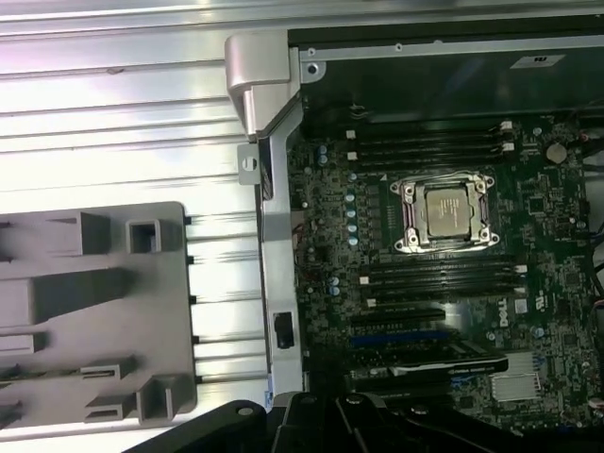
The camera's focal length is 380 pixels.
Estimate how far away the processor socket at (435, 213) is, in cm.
37.1
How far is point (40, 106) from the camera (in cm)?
37.6
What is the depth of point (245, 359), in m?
0.37
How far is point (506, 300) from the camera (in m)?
0.36
